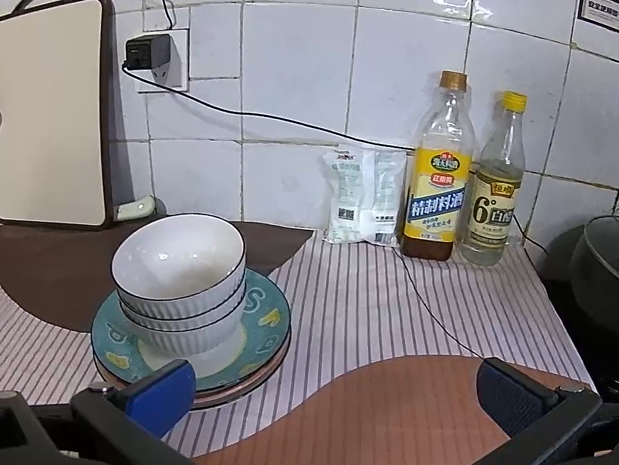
**Question:** Before the grasp: does the yellow-labelled bottle located at <447, 139> fit within a 20 centimetres grip aperture?
**Answer:** yep

**Question:** Measure the straight-line distance from the yellow-labelled bottle located at <447, 139> to the striped cloth located at <356, 306>.
**Answer:** 24.4 centimetres

